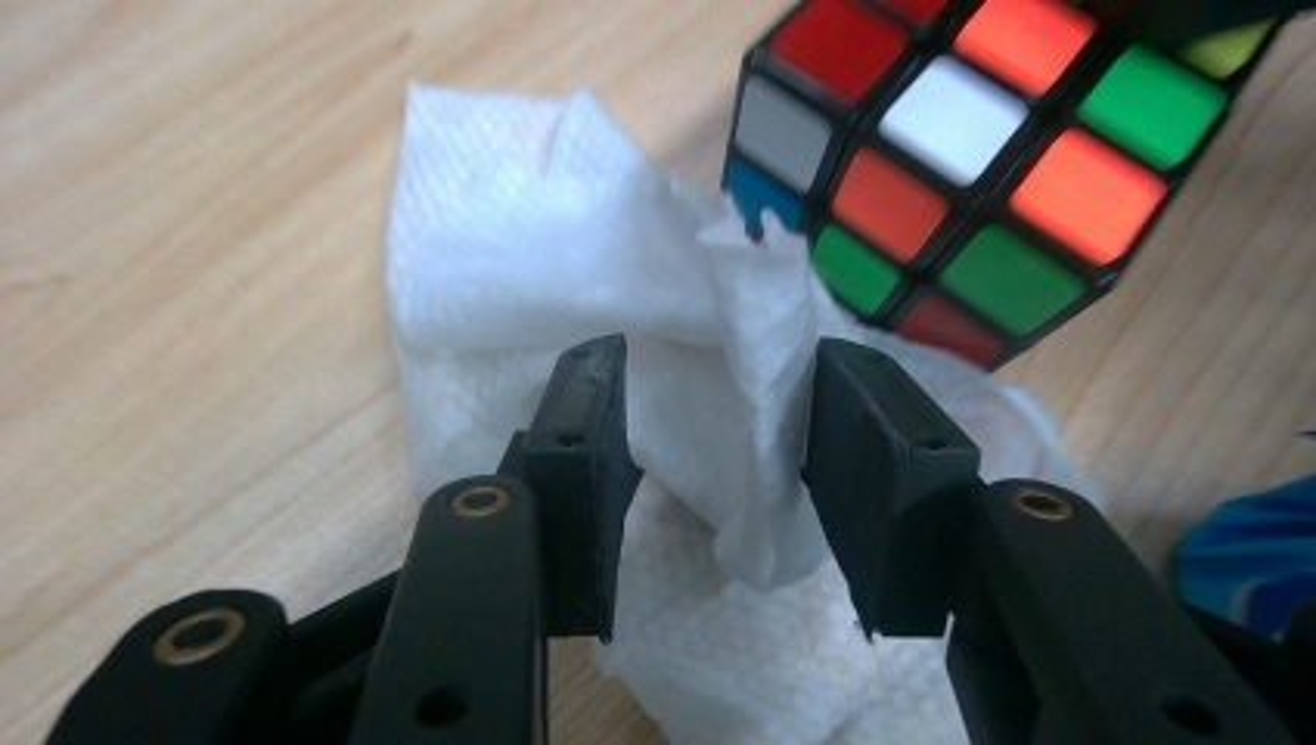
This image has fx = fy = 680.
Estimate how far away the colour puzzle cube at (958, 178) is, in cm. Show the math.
True size ≈ 5.9 cm
Opposite edges: (728, 158), (1170, 197)
Apparent size = sqrt((1170 - 728)^2 + (197 - 158)^2) = 444 px
Distance = focal length * true size / apparent size = 680 * 5.9 / 444 = 9.0 cm
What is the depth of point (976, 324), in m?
0.104
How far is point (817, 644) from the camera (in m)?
0.104
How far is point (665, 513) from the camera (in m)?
0.112
